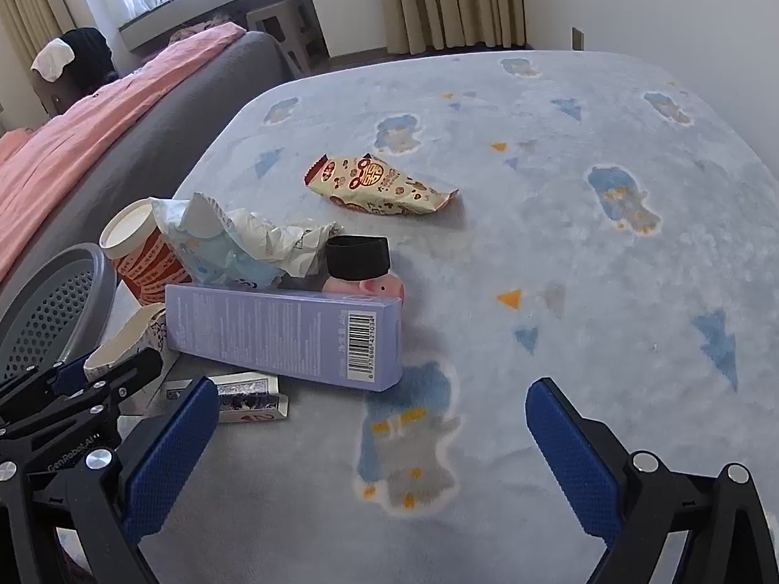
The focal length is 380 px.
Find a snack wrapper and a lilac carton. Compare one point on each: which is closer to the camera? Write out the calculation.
Snack wrapper: pixel (357, 183), depth ≈ 29.6 cm
Lilac carton: pixel (343, 340), depth ≈ 18.3 cm
Comparison: 18.3 < 29.6
Answer: lilac carton
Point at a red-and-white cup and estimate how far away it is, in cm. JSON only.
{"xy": [132, 242], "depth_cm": 22.5}
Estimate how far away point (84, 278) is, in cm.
40.1
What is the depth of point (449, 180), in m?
0.311
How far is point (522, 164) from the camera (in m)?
0.305
